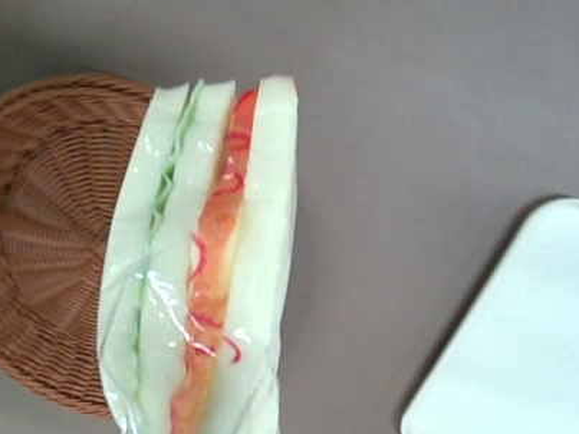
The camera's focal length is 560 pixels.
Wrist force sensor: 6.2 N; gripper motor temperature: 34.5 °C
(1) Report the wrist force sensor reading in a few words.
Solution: 6.2 N
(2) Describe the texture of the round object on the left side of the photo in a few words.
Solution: Woven, like wicker
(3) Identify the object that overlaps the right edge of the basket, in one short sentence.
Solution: It is a sandwich in clear plastic wrap.
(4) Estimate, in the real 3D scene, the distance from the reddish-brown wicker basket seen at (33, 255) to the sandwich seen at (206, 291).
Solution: My estimate is 15.9 inches.
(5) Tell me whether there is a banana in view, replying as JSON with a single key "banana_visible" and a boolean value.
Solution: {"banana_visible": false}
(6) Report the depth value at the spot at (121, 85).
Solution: Somewhere near 15.7 inches.
